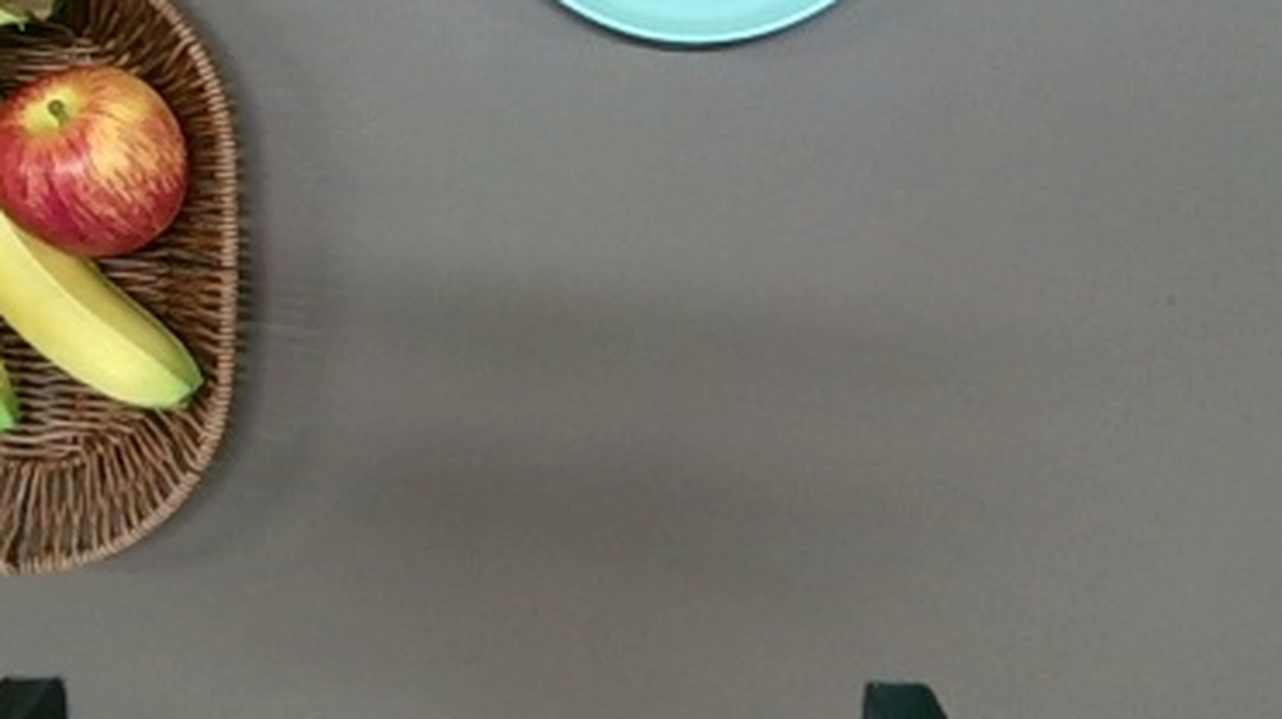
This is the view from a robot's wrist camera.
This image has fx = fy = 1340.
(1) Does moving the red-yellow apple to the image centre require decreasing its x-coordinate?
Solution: No.
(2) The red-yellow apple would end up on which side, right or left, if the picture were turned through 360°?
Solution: Left.
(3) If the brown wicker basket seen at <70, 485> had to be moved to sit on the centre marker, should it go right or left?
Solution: Right.
